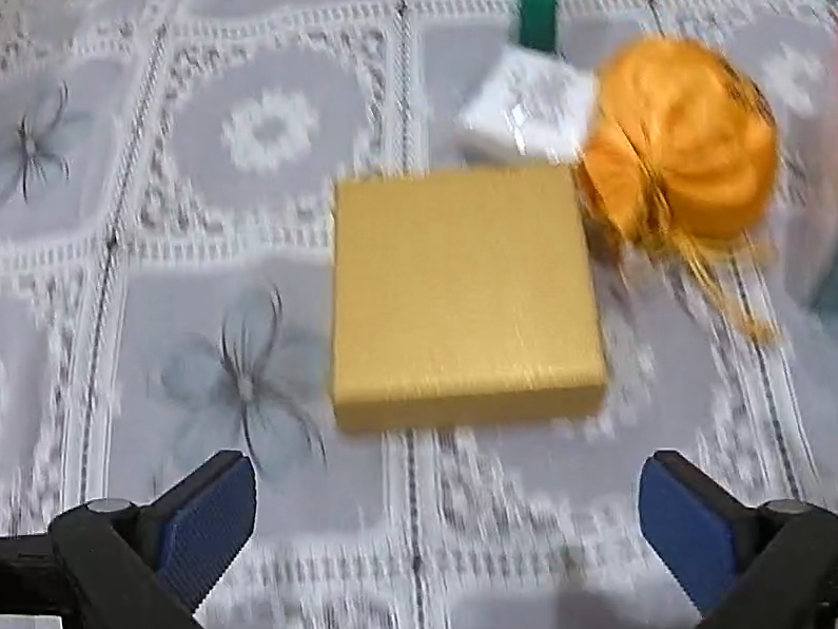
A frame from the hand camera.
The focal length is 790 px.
Query: Grasp planning: width of the gold box @ column 464, row 301? [m]
Result: 0.084m.
Query: I'm trying to tell which is farther from the camera, the gold box @ column 464, row 301 or the floral cloth @ column 31, row 39.
Result: The floral cloth.
Query: What depth does the camera see the orange drawstring pouch @ column 681, row 153 at? [m]
Result: 0.264m.
